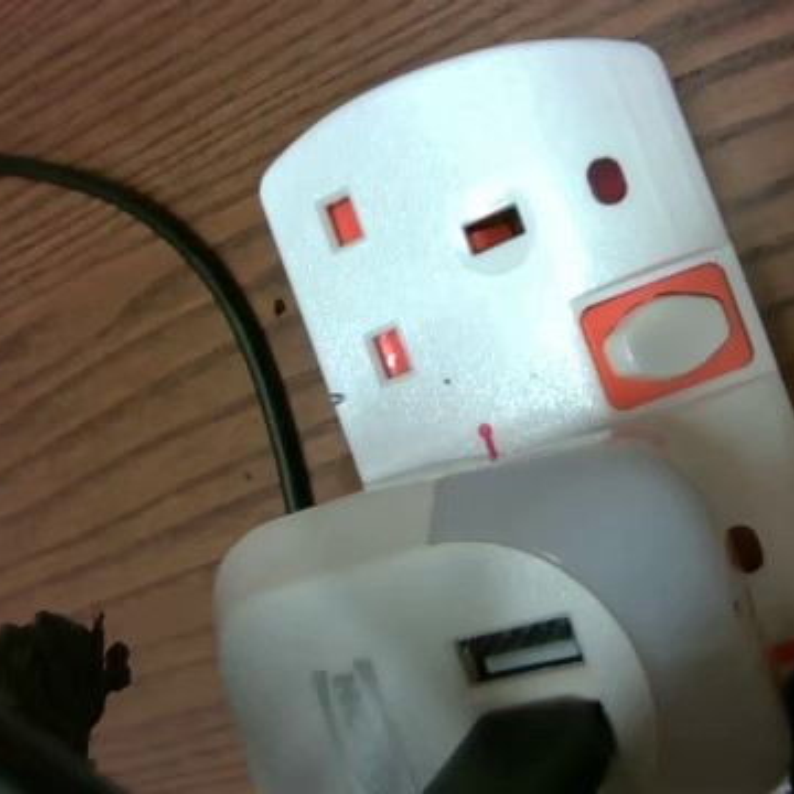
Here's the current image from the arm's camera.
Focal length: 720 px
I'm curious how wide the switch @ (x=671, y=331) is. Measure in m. approx. 0.011 m
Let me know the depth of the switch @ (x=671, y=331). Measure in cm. approx. 10.0 cm
